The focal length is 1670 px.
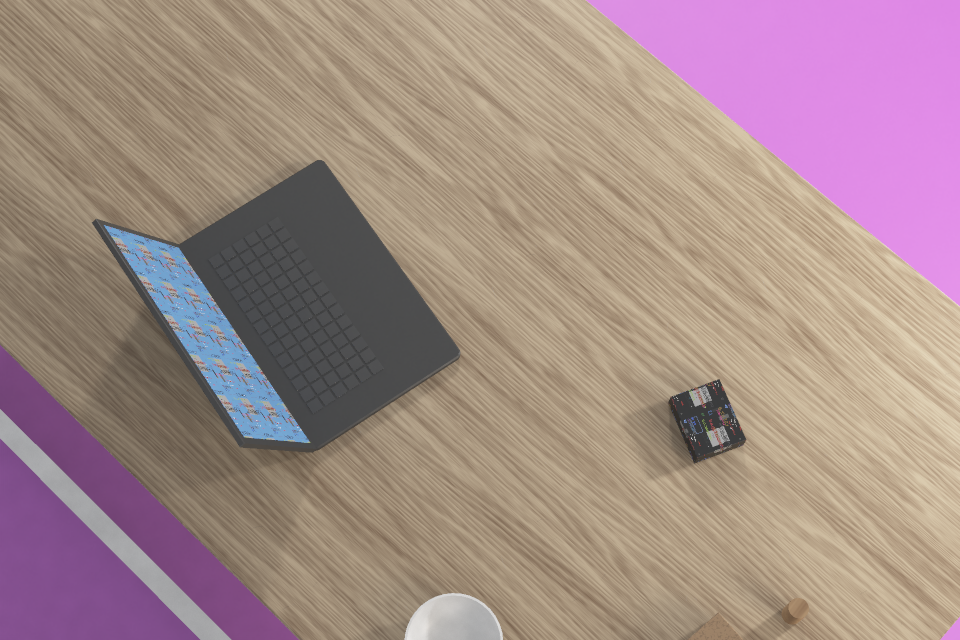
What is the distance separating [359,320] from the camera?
222.7 cm

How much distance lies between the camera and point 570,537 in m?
2.14

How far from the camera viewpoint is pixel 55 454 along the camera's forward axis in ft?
9.21

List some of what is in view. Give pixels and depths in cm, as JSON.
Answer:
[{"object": "cylinder", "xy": [795, 611], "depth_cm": 206.7}]

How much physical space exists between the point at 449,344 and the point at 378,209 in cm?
22.3

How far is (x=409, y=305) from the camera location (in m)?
2.23

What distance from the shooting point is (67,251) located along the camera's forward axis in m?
2.27

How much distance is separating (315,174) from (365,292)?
0.19 metres

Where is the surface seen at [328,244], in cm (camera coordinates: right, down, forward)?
(-20.6, -10.3, 226.3)

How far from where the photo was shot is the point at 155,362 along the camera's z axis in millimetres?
2218

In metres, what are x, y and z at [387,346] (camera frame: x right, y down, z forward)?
(-0.123, 0.035, 2.216)

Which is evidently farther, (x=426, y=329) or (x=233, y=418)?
(x=426, y=329)

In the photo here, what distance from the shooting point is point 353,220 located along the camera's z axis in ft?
7.46

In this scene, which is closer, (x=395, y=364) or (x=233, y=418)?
(x=233, y=418)

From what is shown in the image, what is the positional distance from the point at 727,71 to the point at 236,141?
109.7cm

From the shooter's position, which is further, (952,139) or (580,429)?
(952,139)

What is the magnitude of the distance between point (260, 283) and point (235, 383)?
0.21 meters

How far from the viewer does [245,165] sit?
2.31 m
